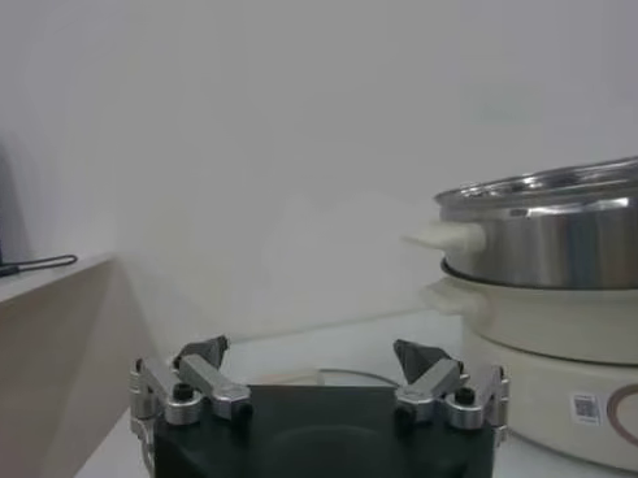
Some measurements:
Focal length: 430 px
Need depth of the surface at (574, 409) from the camera. I need it in millimetres. -> 337
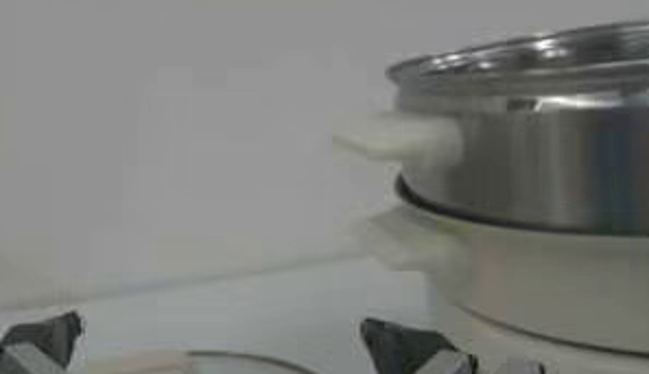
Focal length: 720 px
Need depth of the surface at (470, 154) from the camera. I need it in millimetres. -> 378
